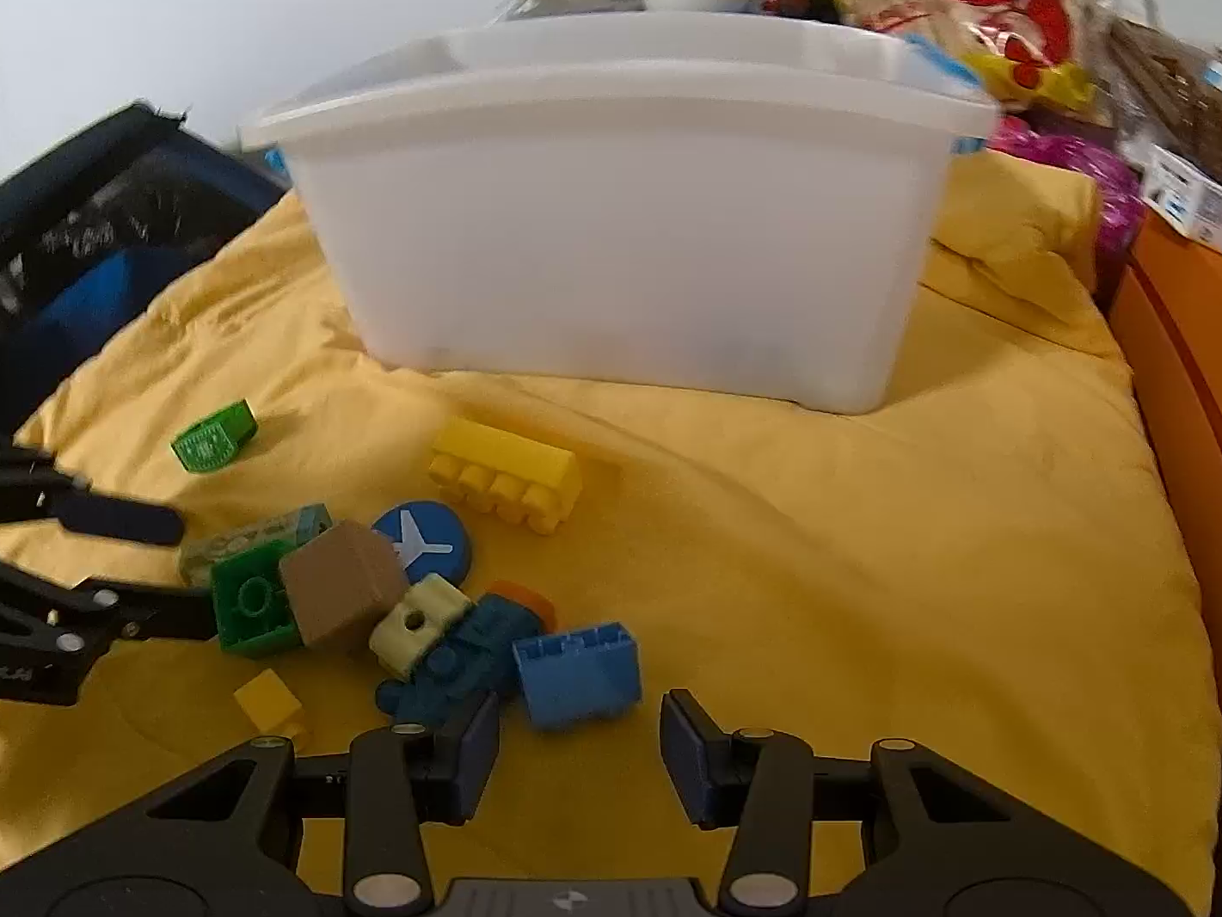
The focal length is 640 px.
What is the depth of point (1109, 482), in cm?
20.2
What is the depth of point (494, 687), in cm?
17.6
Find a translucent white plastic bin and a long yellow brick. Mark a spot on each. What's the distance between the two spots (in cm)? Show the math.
Translucent white plastic bin: pixel (631, 232), depth ~ 20.1 cm
Long yellow brick: pixel (506, 474), depth ~ 21.2 cm
Offset across the image ~ 9.4 cm
Depth offset = 21.2 - 20.1 = 1.1 cm
Straight-line distance = sqrt(offset across the image**2 + depth offset**2) = sqrt(9.4**2 + 1.1**2) = 9.5 cm
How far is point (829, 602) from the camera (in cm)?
18.9
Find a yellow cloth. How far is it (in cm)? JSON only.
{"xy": [887, 577], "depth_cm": 19.2}
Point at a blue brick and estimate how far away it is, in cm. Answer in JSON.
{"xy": [578, 677], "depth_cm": 17.0}
